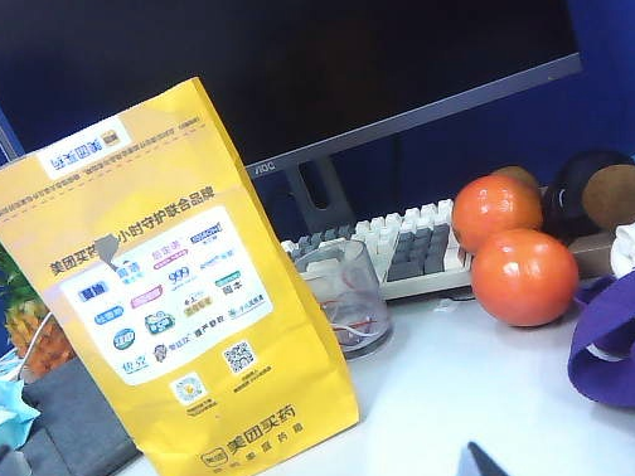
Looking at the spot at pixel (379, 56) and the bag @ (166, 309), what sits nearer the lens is the bag @ (166, 309).
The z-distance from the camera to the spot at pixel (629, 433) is 34 cm.
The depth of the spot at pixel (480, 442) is 37 cm.
